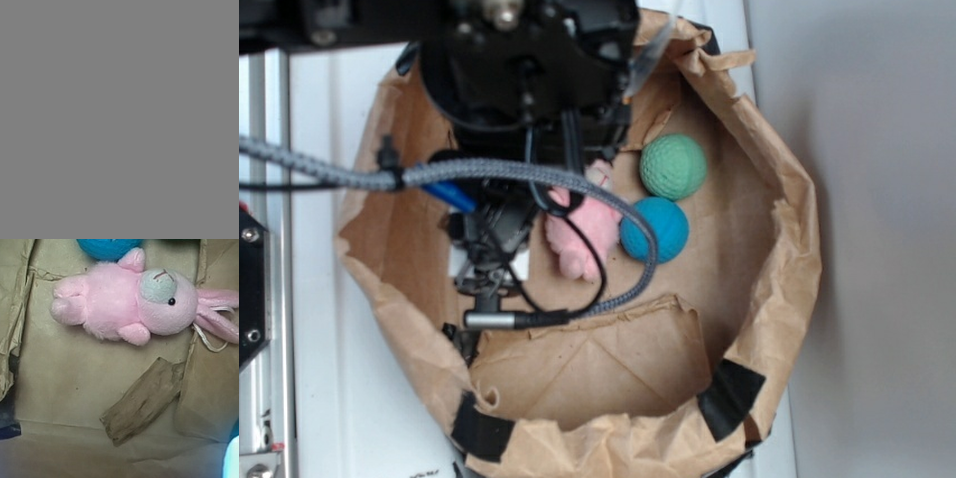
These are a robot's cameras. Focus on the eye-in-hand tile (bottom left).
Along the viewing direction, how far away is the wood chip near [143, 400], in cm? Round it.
19 cm
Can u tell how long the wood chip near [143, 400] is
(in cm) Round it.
6 cm
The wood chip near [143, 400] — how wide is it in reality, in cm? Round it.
2 cm
